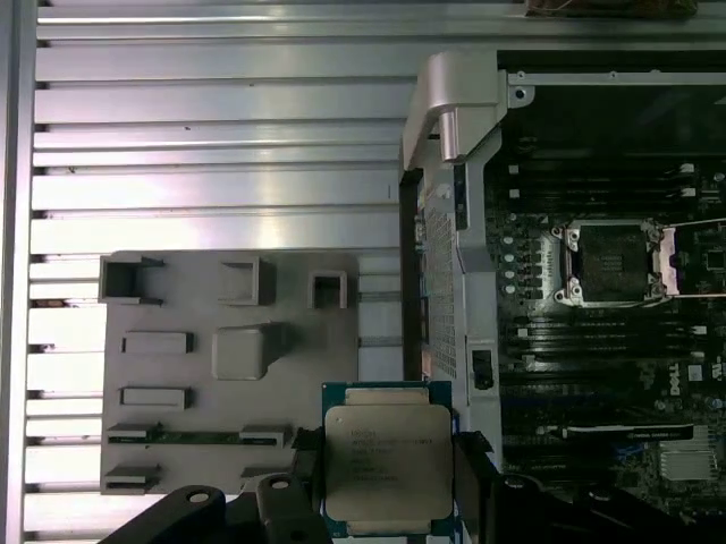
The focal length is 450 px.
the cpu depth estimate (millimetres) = 145
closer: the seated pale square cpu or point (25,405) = not found
